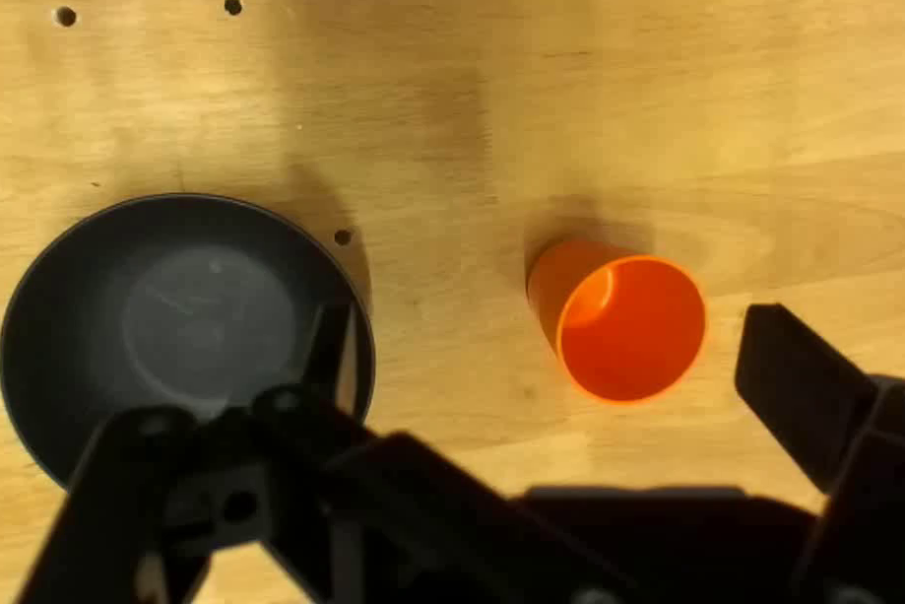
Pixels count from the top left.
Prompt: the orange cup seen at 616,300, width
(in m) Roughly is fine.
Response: It's about 0.09 m across.

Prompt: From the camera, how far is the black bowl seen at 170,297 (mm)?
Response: Roughly 396 mm from the viewpoint.

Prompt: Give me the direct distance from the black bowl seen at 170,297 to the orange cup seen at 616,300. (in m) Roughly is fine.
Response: 0.25 m or so.

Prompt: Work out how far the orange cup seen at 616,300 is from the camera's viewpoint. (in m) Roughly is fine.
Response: The camera is 0.42 m from the orange cup seen at 616,300.

